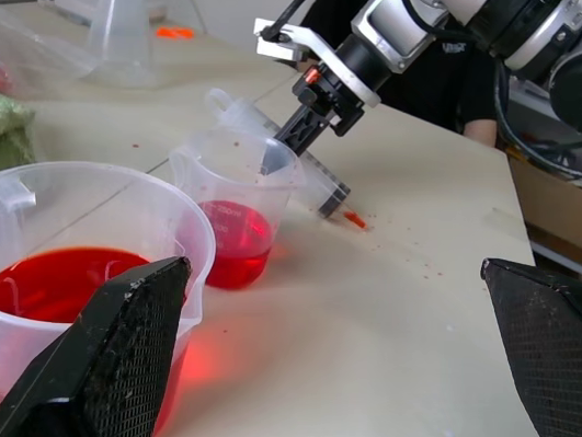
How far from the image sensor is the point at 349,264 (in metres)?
0.364

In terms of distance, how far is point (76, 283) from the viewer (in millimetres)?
204

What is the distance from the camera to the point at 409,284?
365mm

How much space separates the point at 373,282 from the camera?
0.354 meters

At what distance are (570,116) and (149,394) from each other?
0.327 m

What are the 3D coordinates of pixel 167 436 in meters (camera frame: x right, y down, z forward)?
(-0.060, 0.107, 0.207)

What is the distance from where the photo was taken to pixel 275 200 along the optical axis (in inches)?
10.93

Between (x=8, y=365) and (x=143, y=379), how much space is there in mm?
95

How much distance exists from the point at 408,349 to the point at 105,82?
443 millimetres

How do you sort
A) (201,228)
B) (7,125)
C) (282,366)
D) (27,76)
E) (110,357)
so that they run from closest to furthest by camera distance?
(110,357), (201,228), (282,366), (7,125), (27,76)

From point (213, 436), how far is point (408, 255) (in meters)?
0.249

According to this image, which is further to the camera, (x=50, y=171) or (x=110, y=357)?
(x=50, y=171)

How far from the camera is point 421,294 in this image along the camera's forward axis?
35.9cm

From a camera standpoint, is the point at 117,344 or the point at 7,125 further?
the point at 7,125

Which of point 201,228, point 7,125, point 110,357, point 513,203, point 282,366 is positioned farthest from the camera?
point 513,203

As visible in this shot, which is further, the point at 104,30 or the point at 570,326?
the point at 104,30

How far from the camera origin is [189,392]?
0.230 m

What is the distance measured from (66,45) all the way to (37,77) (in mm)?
44

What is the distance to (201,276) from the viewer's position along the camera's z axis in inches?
6.14

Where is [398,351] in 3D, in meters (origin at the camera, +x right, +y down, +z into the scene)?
(0.074, 0.092, 0.297)

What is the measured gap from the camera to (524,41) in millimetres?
297

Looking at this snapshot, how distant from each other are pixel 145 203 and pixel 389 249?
255 mm

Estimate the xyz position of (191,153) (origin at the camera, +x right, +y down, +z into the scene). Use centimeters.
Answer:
(-6.5, -4.2, 28.5)
